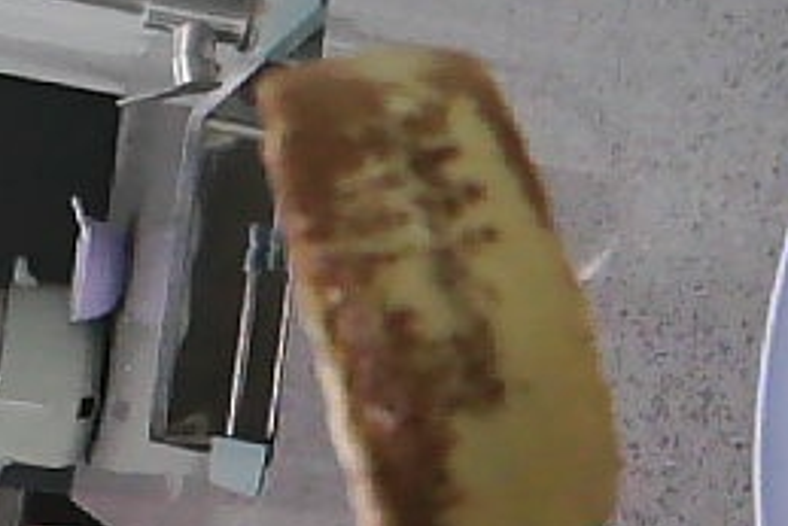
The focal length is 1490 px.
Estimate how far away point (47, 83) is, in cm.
202.4
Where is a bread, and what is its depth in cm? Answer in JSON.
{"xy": [442, 308], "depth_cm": 9.8}
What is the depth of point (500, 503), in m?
0.097
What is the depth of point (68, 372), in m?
1.856
